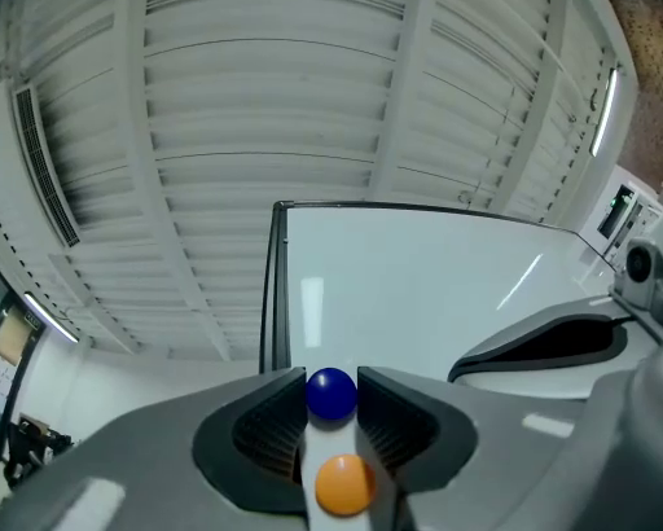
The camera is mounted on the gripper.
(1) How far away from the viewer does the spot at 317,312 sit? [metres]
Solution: ~0.143 metres
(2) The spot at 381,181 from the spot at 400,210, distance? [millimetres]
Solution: ~1152 millimetres
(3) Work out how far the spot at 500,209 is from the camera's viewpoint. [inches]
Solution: ~67.4 inches
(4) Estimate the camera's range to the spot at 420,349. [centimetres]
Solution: ~12.3 centimetres
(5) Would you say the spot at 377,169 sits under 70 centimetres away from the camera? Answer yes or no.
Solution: no
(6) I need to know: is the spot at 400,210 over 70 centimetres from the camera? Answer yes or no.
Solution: no
